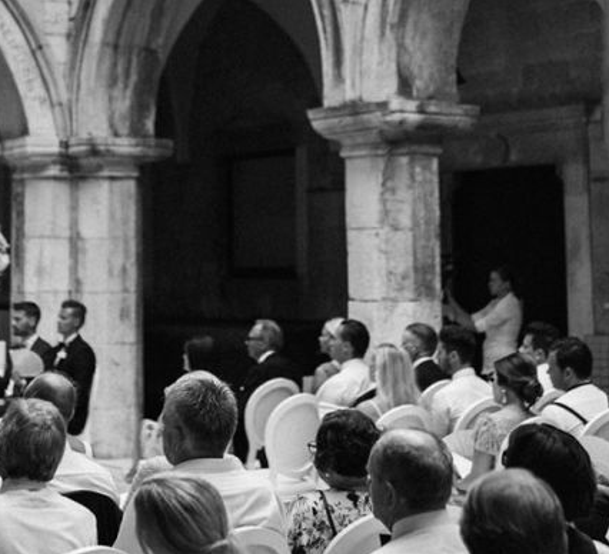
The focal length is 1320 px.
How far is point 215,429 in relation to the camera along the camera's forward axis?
361 cm

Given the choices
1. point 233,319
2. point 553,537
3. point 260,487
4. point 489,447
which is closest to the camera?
point 553,537

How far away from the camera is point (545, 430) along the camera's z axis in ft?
10.0

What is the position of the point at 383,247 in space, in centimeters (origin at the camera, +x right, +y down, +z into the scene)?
(48, -18, 805)

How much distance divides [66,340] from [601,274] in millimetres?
4873

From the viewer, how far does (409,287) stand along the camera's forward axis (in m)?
8.03

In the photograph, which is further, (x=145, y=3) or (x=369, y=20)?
(x=145, y=3)

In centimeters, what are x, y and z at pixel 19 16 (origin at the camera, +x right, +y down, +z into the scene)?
(-223, -204, 1034)

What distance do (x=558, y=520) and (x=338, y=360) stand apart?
16.9 ft

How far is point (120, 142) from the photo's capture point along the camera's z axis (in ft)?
34.2

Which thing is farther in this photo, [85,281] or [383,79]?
[85,281]

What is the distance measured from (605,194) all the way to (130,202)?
389 cm

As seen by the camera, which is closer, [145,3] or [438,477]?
[438,477]

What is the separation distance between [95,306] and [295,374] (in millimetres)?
3182

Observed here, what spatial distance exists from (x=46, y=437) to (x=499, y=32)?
920cm

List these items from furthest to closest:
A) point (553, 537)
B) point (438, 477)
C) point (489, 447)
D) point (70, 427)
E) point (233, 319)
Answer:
1. point (233, 319)
2. point (70, 427)
3. point (489, 447)
4. point (438, 477)
5. point (553, 537)

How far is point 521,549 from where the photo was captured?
202 centimetres

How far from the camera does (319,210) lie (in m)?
14.1

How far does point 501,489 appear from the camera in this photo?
206cm

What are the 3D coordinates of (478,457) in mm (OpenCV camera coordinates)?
(603, 629, 4615)

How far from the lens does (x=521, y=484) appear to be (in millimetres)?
2067

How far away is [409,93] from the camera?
801cm

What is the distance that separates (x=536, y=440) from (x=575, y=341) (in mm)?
2387
